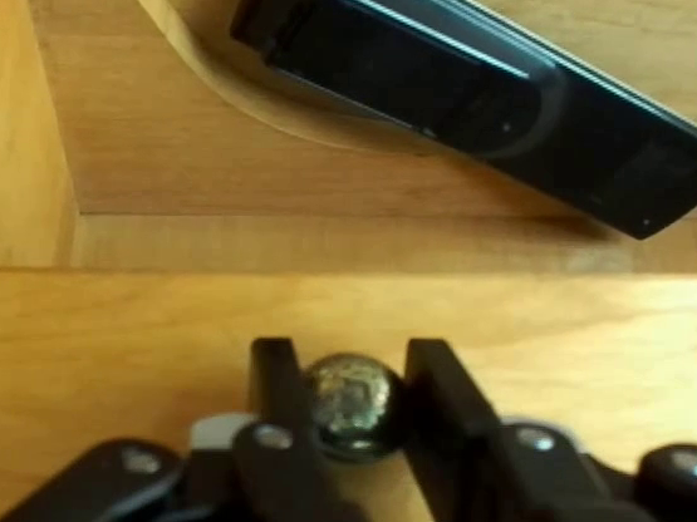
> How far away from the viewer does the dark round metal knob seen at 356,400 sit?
6.5 in.
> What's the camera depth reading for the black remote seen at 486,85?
13.1 in.
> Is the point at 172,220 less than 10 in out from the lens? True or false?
False.
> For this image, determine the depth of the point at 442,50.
12.6 in.
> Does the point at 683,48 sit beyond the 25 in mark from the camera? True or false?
False.
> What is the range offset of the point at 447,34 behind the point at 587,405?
5.2 in.
